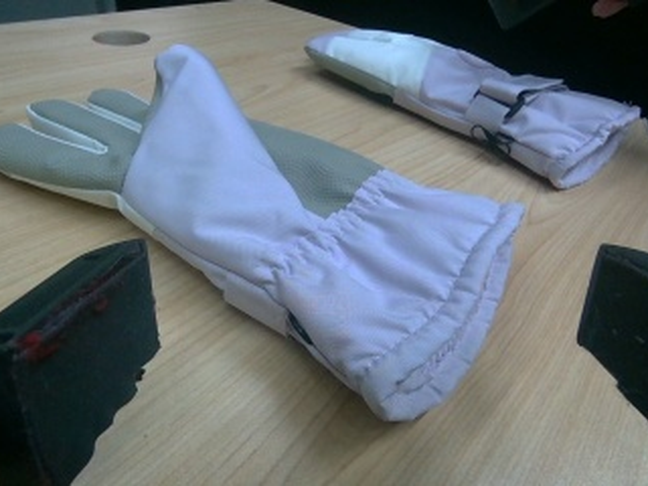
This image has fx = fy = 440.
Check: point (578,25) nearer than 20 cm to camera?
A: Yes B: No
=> B
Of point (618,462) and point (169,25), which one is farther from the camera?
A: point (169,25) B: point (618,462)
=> A
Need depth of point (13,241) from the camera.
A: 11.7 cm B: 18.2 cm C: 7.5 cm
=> B
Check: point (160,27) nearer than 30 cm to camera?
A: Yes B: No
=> B
